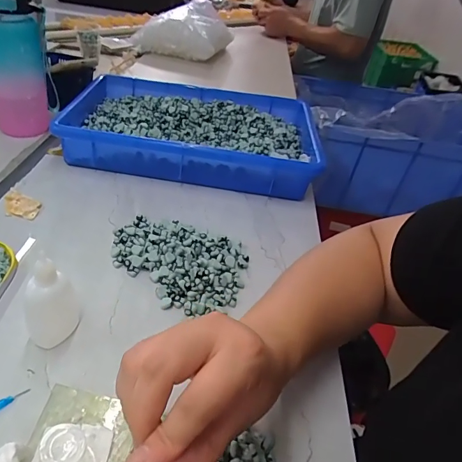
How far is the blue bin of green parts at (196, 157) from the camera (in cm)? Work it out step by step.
Edge pixels: (50, 125), (325, 164)
Actual span ≈ 44.0 cm
Apparent span = √((325 − 50)² + (164 − 125)²) = 278 px
Focal length ≈ 400 px
Distance from the camera = focal length × actual span / apparent span = 400 × 44.0 / 278 = 63.3 cm
